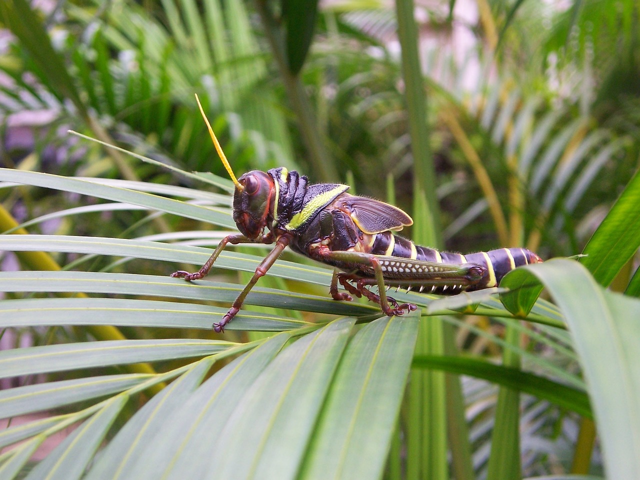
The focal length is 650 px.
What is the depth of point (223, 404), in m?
0.093
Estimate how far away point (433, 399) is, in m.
0.159
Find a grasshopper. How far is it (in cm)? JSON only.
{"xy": [347, 241], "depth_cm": 15.3}
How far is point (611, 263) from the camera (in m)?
0.110
